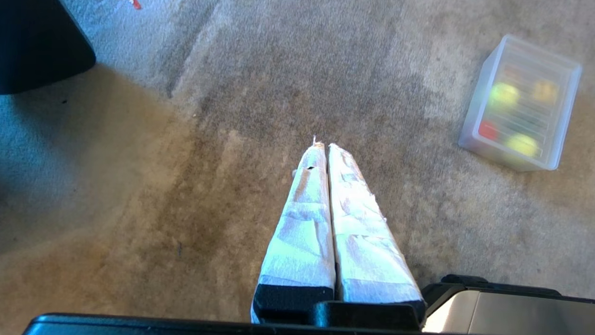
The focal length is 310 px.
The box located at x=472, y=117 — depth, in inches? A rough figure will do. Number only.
26
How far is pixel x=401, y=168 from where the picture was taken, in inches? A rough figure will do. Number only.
27
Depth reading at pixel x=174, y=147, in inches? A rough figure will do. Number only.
26
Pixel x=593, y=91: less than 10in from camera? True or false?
False.
